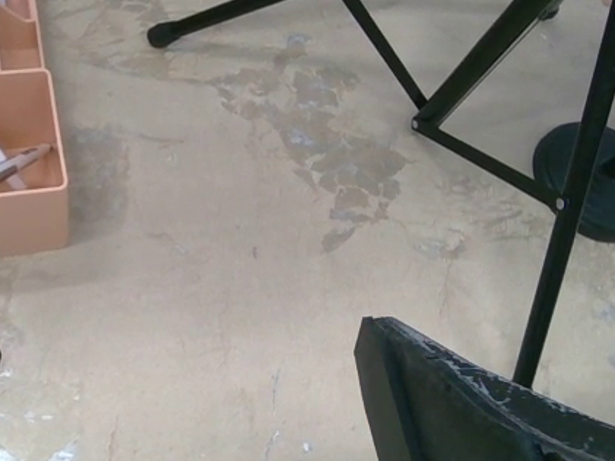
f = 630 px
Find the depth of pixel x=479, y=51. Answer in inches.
Approx. 17.6 inches.
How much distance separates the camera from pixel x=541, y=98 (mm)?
Approx. 611 millimeters.
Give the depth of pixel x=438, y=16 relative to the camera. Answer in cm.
Approx. 61.7 centimeters.
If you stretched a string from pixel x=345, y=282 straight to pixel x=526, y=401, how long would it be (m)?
Approx. 0.369 meters.
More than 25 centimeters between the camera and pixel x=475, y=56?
Yes.
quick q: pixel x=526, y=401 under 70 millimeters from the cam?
No.
